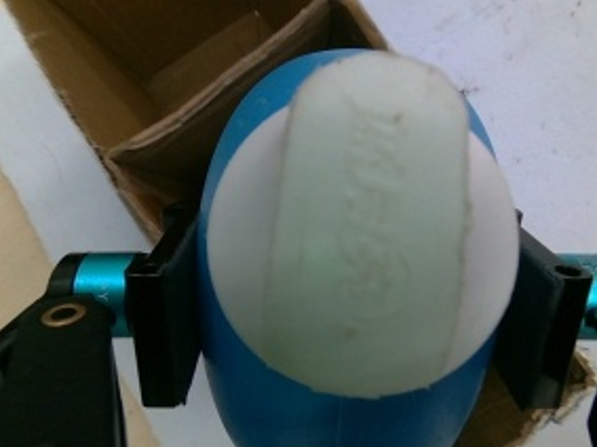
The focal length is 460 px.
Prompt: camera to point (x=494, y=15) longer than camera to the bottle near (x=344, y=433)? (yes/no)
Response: yes

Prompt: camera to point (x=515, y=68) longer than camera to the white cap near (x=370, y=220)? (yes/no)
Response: yes

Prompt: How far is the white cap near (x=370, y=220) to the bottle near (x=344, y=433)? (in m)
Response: That's roughly 0.040 m.

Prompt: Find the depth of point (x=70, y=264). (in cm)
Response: Somewhere near 8.3 cm.

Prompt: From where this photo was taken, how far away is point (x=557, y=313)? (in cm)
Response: It's 7.6 cm away.

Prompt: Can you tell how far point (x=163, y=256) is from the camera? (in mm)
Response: It's about 82 mm away.

